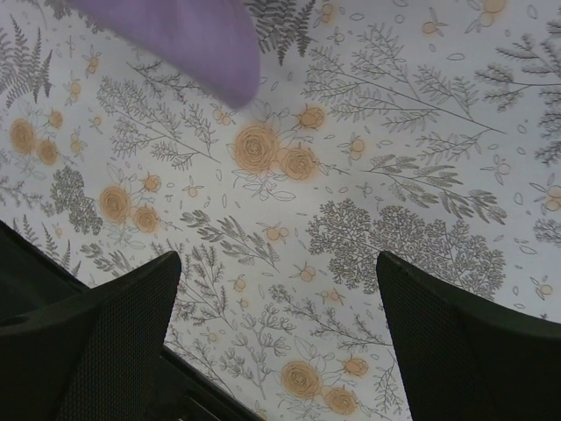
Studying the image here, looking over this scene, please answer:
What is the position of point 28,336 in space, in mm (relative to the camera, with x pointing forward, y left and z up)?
(61, 45, -22)

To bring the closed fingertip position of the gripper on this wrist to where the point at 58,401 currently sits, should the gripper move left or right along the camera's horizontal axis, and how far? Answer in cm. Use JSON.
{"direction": "left", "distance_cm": 4.4}

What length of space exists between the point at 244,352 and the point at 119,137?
0.250 m

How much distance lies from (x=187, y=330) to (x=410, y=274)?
0.300 metres

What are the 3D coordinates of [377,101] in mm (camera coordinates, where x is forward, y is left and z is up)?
(268, -75, 88)

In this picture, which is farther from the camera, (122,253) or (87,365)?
(122,253)

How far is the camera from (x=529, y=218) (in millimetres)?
247

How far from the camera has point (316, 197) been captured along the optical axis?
29.4 centimetres

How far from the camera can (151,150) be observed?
339mm

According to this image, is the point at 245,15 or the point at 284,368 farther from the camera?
the point at 284,368

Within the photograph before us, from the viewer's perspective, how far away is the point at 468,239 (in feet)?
0.858

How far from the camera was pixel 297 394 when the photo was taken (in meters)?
0.329

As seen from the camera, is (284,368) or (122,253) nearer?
(284,368)

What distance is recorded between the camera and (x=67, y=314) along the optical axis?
8.0cm

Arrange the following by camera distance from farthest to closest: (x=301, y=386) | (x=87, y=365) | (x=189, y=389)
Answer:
(x=189, y=389)
(x=301, y=386)
(x=87, y=365)

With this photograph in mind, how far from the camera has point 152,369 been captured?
117 mm

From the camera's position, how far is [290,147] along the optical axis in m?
0.295

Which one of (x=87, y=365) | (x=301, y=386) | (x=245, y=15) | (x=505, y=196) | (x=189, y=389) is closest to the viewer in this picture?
(x=87, y=365)

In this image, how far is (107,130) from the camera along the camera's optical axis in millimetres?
352

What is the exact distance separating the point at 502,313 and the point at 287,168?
0.230 meters

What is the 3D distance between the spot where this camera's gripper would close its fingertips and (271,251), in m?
0.166

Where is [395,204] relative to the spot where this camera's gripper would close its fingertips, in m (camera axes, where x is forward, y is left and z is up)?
(0.126, -0.093, 0.027)

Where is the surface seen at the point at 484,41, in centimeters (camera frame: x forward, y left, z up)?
(23.9, -14.3, 12.1)

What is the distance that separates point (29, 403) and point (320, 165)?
0.824ft

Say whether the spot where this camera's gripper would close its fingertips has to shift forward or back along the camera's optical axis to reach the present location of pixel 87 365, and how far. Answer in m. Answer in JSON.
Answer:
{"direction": "back", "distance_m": 0.071}

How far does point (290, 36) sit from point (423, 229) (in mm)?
190
